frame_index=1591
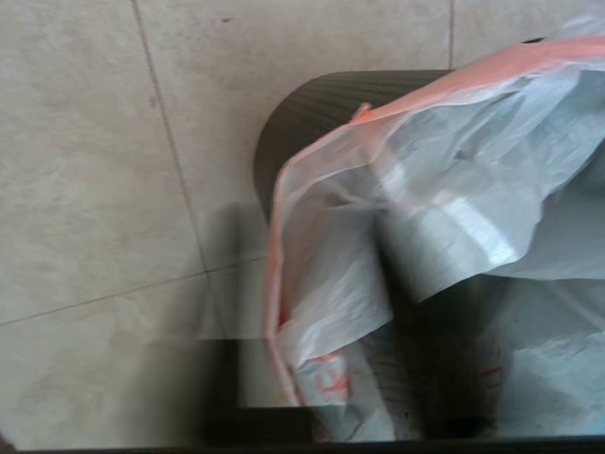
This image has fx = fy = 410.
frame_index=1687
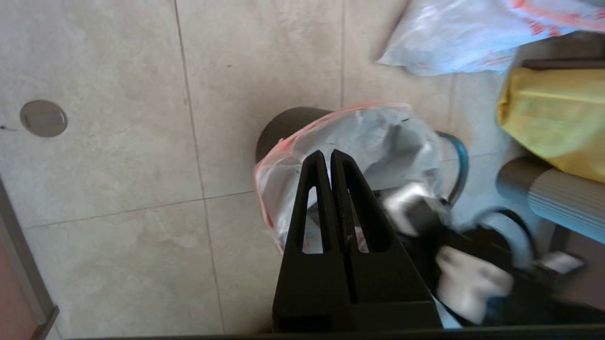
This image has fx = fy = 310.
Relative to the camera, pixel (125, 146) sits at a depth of 0.539 metres.
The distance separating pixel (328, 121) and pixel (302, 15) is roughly 0.314 metres.
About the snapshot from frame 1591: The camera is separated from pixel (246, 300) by 0.500 metres.
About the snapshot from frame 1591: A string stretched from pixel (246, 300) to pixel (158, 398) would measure 0.182 metres.
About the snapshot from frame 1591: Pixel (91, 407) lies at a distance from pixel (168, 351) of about 0.128 metres.
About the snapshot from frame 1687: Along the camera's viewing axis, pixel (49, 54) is 0.464 metres out.
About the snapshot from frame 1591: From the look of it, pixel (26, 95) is 0.350 metres from the camera.
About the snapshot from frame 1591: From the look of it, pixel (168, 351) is 0.497 metres from the camera.
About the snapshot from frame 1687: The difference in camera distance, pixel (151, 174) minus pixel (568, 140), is -0.131 metres.
